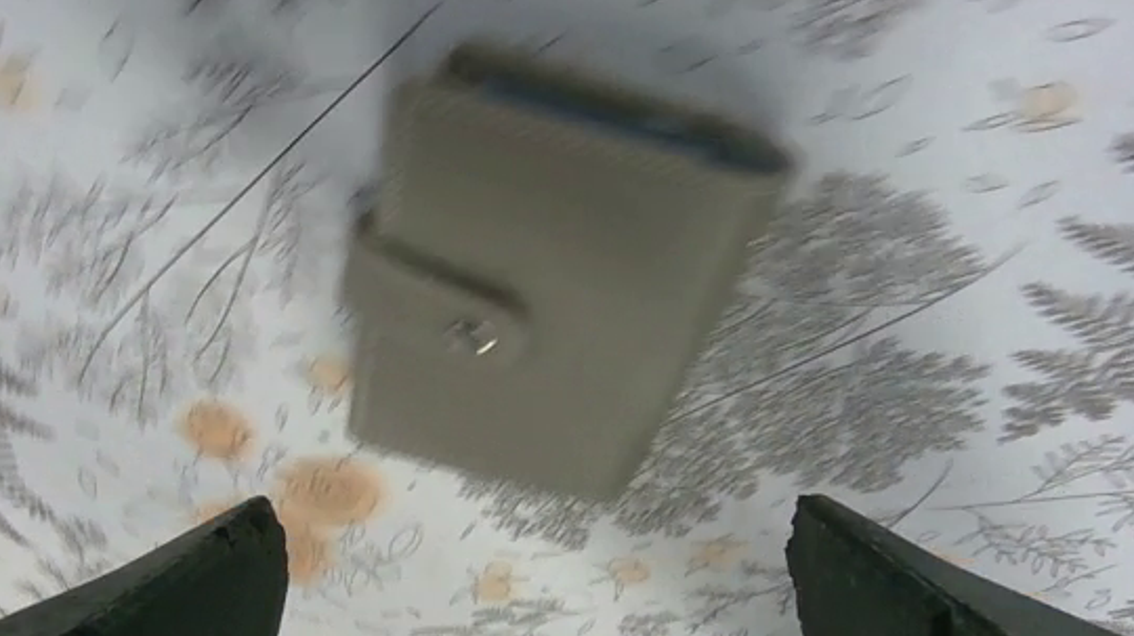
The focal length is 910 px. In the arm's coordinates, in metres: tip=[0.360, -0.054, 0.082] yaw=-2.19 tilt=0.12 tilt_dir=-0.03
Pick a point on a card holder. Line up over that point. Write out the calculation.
Card holder: at (580, 196)
Spot straight below the gripper: (559, 283)
Offset right in the image ≈ 0.004 m
Offset up in the image ≈ 0.022 m
Image right, in the arm's axes = (cos(yaw), sin(yaw)) = (cos(-2.19), sin(-2.19)) = (-0.580, -0.814)
Image up, in the arm's axes = (-sin(yaw), cos(yaw)) = (0.814, -0.580)
Move = offset right * image right + offset up * image up = 0.004 * (-0.580, -0.814) + 0.022 * (0.814, -0.580) = (0.016, -0.016) m
Goal = tip + move = (0.360, -0.054) + (0.016, -0.016) = (0.376, -0.070) m
Length of the move = sqrt(0.016^2 + (-0.016)^2) = 0.023 m
Lined up to begin with (within 0.02 m)? 0.023 >= 0.02, so no
